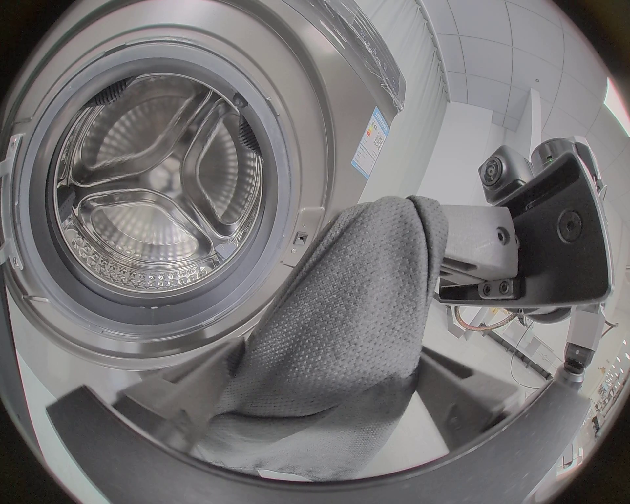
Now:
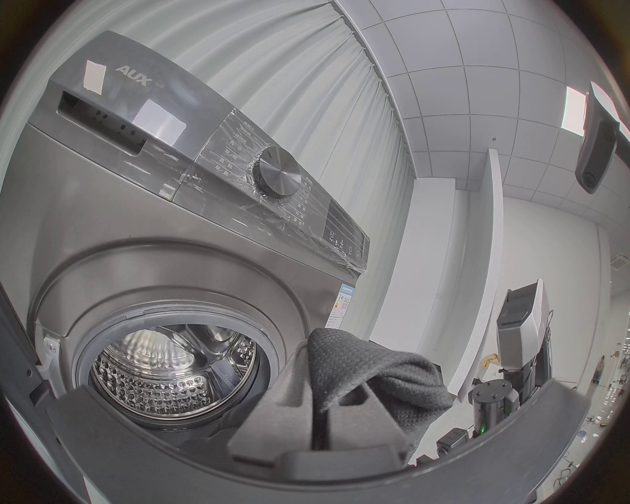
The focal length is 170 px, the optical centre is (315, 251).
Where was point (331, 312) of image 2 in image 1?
[362, 137]
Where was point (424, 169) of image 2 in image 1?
[459, 93]
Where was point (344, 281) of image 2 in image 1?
[377, 105]
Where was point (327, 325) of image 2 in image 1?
[356, 156]
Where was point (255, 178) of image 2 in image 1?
out of view
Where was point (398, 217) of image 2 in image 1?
[427, 135]
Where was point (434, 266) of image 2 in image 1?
[459, 196]
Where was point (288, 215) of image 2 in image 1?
out of view
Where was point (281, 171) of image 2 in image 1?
out of view
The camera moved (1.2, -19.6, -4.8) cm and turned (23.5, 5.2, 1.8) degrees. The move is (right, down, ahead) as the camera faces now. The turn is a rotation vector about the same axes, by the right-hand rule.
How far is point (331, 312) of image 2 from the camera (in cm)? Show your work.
Same point in image 1: (362, 137)
Lens distortion: too large to triangulate
Depth by eye ~ 33.4 cm
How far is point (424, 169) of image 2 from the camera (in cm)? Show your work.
Same point in image 1: (459, 93)
Lens distortion: too large to triangulate
Depth by eye ~ 237.3 cm
